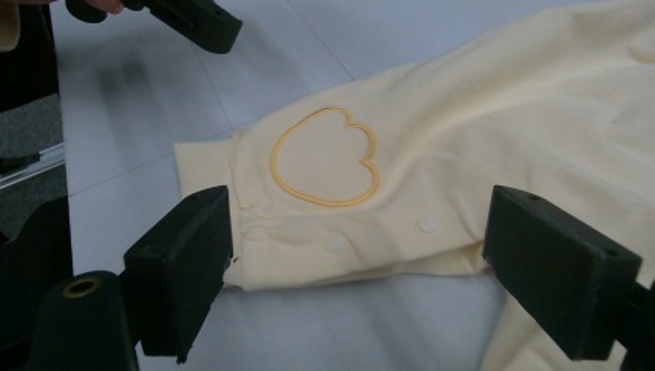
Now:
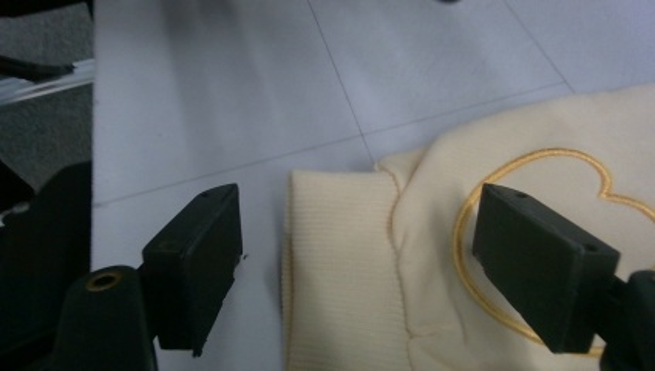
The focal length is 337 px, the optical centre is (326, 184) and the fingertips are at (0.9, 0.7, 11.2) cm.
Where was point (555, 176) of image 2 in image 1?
[325, 123]
